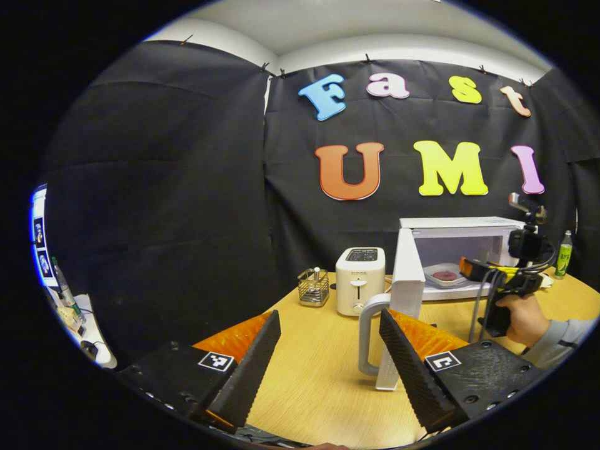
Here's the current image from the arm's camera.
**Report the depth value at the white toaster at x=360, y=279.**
~42.9 cm

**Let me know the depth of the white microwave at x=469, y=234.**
~36.2 cm

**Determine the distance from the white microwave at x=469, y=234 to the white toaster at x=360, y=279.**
~30.9 cm

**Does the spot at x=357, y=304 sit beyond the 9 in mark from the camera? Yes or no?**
Yes

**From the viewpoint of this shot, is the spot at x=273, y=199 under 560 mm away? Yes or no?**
No

